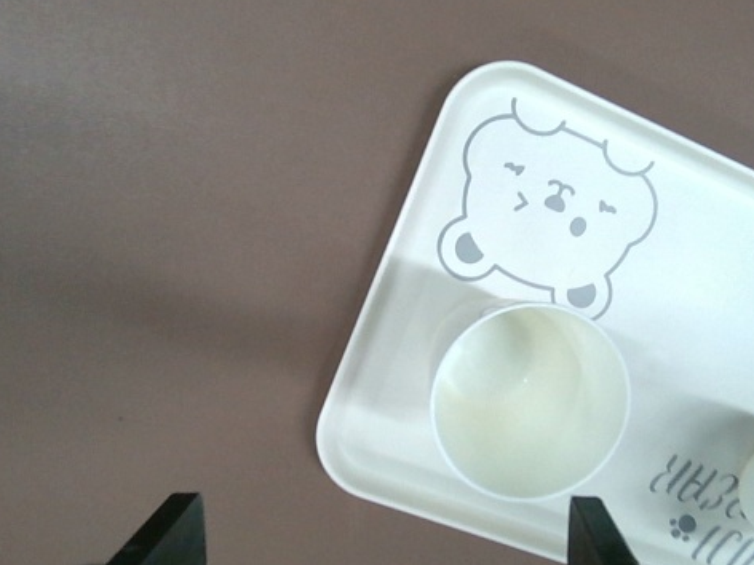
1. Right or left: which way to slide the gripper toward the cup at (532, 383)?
right
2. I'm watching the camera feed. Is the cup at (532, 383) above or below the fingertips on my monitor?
above
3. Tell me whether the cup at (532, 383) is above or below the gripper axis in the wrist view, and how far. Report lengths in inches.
up 0.2
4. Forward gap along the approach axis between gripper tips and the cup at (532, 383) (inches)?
5.8
